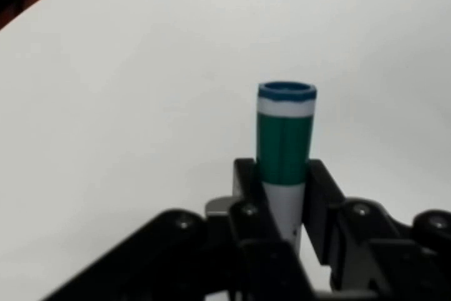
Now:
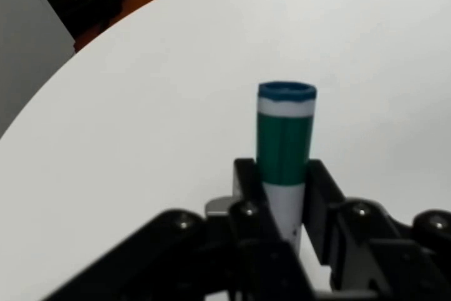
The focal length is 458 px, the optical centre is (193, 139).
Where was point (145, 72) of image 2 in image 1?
[35, 77]
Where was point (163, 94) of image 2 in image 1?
[54, 99]
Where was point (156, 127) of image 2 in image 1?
[49, 132]
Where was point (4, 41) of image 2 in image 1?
out of view
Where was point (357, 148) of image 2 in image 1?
[234, 139]
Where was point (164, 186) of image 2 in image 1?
[60, 191]
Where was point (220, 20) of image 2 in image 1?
[106, 18]
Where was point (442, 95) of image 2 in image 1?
[307, 82]
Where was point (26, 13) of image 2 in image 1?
out of view
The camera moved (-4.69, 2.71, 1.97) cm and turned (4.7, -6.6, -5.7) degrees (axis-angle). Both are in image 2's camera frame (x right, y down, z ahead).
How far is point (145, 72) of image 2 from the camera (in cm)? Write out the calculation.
In image 1: (35, 77)
Lens distortion: small
With the camera's turn undone = (35, 77) rotated by (-4.7, 6.6, 5.7) degrees = (98, 104)
Disparity in x = 98 - 145 = -47 px
Pixels from centre = 98 - 193 = -95 px
Depth = (focal length × move right - pixels from centre × move ahead) / disparity = (458 × (-4.69) - (-95) × 1.97) / (-47) = (-2148.02 - (-187.15)) / (-47) = -1960.87 / (-47) = 41.7 cm
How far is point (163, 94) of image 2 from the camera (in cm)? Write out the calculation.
In image 1: (54, 99)
Lens distortion: small
With the camera's turn undone = (54, 99) rotated by (-4.7, 6.6, 5.7) degrees = (113, 127)
Disparity in x = 113 - 163 = -50 px
Pixels from centre = 113 - 193 = -80 px
Depth = (focal length × move right - pixels from centre × move ahead) / disparity = (458 × (-4.69) - (-80) × 1.97) / (-50) = (-2148.02 - (-157.6)) / (-50) = -1990.42 / (-50) = 39.8 cm
